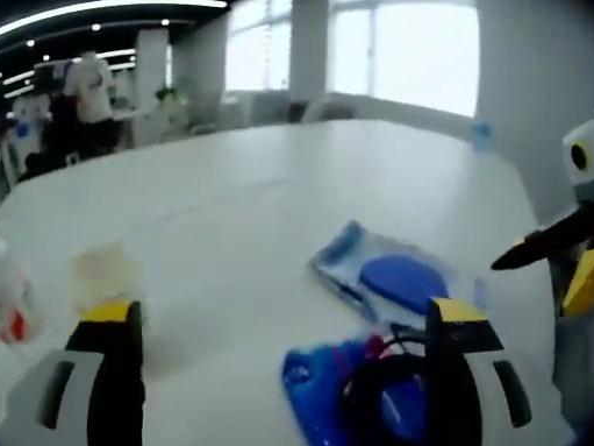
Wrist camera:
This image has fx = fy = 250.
Quick check: how far is the shiny blue wrapper located at (321, 405) from the point at (406, 253)? Answer in inches. A rough figure will do. Return JSON. -> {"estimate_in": 8}
Please tell me the depth of the shiny blue wrapper located at (321, 405) as seen from the camera. Answer in inches. A rough figure will do. Return JSON. -> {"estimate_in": 5}
In this image, which is closer: the point at (348, 135) or the point at (278, 203)? Return JSON. -> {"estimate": "point at (278, 203)"}
Camera distance of the point at (406, 253)? Answer in inches. A rough figure will do. Return JSON. -> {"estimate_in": 11}
What depth would a depth sensor at the camera report for the point at (428, 37)? Answer in inches. A rough figure will do. Return JSON. -> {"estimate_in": 62}
Report the depth value at the point at (195, 292). Answer in inches. A rough figure will do. Return JSON. -> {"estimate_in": 9}
Estimate the real-world distance between the point at (195, 292) and the point at (278, 203). Answer in inches. A rough figure will do. Return JSON. -> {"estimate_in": 9}
What's the depth to the point at (222, 9)? Answer in inches. A rough figure will do. Return JSON. -> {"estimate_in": 127}
